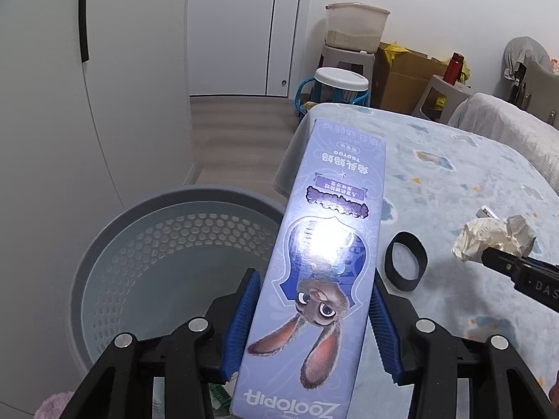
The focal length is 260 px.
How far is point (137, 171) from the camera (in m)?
0.557
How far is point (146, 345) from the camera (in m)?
0.068
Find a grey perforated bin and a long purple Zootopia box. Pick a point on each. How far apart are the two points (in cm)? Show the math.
Grey perforated bin: at (182, 249), depth: about 32.3 cm
Long purple Zootopia box: at (296, 377), depth: about 8.1 cm
Offset across the image: about 17.1 cm
Depth offset = 32.3 - 8.1 = 24.2 cm
Total distance = sqrt(offset across the image^2 + depth offset^2) = sqrt(17.1^2 + 24.2^2) = 29.6 cm
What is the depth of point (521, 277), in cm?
14.3
